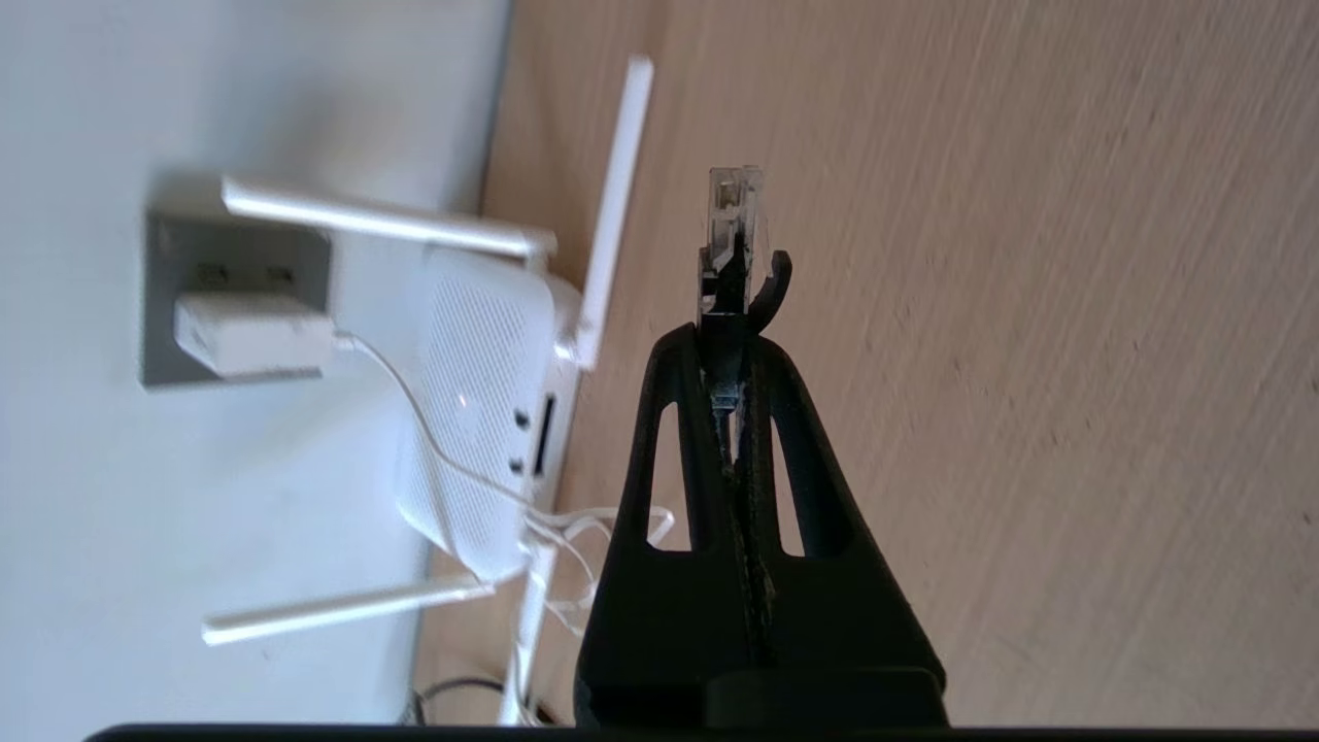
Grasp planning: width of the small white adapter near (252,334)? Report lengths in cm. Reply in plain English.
The small white adapter near (252,334) has a width of 4.4 centimeters.
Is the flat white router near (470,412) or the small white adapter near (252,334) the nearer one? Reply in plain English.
In this photo, of the flat white router near (470,412) and the small white adapter near (252,334), the one closer to the camera is the small white adapter.
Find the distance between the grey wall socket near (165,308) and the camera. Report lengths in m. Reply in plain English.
The estimated depth of the grey wall socket near (165,308) from the camera is 0.325 meters.
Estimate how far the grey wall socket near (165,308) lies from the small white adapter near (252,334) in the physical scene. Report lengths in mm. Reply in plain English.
The straight-line distance between the small white adapter near (252,334) and the grey wall socket near (165,308) is 42 millimeters.
